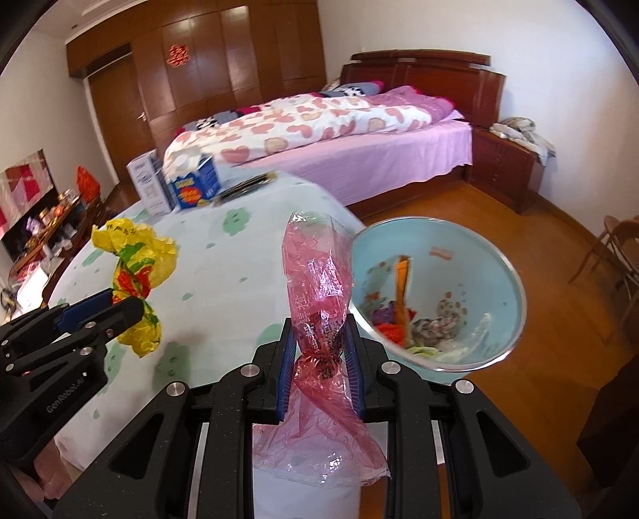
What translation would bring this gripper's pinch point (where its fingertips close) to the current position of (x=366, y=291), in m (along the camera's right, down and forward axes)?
(0.075, 0.009, 0.243)

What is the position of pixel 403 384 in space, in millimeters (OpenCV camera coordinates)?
(29, 40, 70)

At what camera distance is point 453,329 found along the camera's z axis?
337 mm

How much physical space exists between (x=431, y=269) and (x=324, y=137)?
0.968m

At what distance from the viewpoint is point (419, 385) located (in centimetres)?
7.0

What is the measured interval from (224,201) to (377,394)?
1.335 feet

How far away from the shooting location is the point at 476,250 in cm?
29.0

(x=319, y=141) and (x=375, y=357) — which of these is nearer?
(x=375, y=357)

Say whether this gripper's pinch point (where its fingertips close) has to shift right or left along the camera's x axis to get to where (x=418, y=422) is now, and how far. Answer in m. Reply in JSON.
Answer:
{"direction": "right", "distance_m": 0.026}

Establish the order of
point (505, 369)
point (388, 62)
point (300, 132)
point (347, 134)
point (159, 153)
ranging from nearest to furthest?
1. point (505, 369)
2. point (300, 132)
3. point (347, 134)
4. point (388, 62)
5. point (159, 153)

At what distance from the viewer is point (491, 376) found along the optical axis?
63.6cm

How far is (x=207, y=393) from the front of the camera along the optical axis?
0.071 m

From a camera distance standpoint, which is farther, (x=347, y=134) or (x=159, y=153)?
(x=159, y=153)

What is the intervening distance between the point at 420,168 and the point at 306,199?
4.138 feet

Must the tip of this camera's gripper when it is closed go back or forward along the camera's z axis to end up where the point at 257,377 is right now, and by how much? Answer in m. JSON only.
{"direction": "back", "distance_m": 0.054}

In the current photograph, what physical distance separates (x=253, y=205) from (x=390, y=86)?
7.855ft

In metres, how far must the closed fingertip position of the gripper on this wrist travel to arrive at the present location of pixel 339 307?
0.024

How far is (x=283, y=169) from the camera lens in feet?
3.256

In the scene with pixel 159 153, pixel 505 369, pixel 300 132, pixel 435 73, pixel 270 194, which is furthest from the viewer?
pixel 159 153

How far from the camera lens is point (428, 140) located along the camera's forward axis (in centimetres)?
123.6

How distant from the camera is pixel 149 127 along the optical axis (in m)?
2.382

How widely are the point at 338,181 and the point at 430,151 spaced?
677 millimetres

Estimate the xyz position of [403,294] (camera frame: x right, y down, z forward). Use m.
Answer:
(0.123, 0.046, 0.333)

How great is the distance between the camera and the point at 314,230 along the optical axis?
0.117 m

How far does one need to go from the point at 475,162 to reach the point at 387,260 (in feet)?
5.648

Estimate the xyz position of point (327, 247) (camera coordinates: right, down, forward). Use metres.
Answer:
(0.005, -0.007, 0.116)

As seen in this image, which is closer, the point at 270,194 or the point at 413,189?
the point at 270,194
